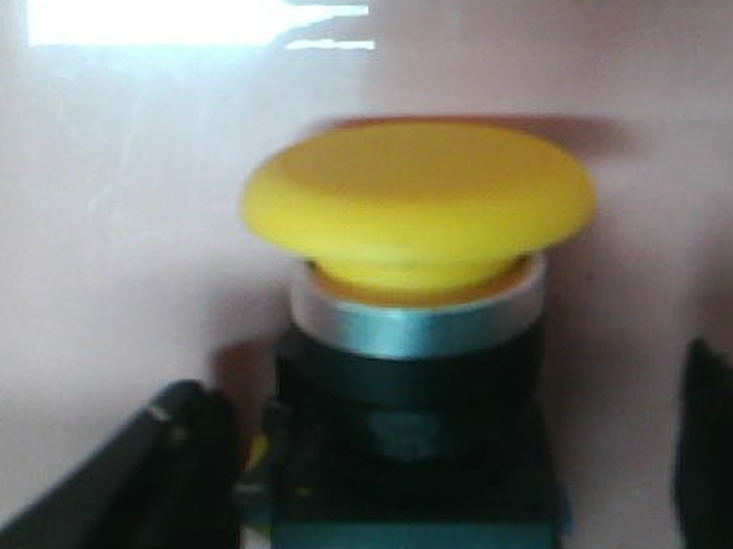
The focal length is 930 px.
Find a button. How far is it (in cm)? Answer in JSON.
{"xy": [416, 216], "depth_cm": 9.1}
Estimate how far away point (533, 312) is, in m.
0.10
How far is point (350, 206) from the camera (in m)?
0.09
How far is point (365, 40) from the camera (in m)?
0.12
